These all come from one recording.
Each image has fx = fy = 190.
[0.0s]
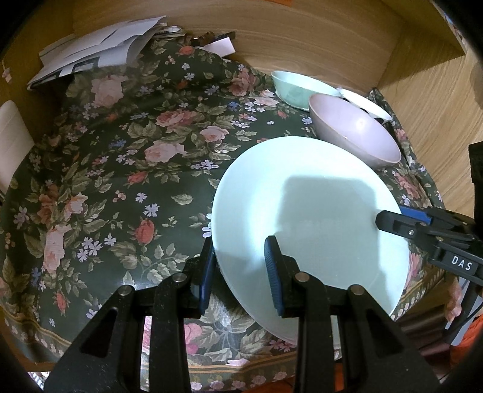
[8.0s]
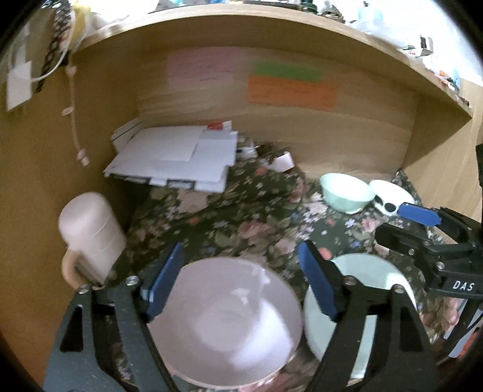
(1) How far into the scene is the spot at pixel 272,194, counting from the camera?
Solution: Looks like 37.1 centimeters.
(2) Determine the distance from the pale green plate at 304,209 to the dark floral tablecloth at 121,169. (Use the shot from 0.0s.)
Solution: Somewhere around 19.4 centimeters.
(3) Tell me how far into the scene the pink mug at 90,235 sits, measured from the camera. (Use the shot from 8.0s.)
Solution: Estimated at 15.5 centimeters.
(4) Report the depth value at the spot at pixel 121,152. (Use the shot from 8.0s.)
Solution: That's 28.6 centimeters.
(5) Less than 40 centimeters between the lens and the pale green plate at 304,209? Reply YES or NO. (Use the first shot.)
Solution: YES.
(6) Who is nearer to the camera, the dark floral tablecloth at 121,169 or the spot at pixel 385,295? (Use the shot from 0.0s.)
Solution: Should be the spot at pixel 385,295.
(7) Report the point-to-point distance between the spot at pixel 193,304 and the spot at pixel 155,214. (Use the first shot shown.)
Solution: Around 10.6 centimeters.
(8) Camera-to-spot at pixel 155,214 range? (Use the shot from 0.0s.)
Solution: The spot at pixel 155,214 sits about 15.1 centimeters away.
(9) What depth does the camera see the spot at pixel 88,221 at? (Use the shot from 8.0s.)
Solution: I'd say 15.5 centimeters.
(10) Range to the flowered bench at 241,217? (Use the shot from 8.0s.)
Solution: Maybe 36.3 centimeters.
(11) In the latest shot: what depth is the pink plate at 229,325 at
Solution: Roughly 18.8 centimeters.
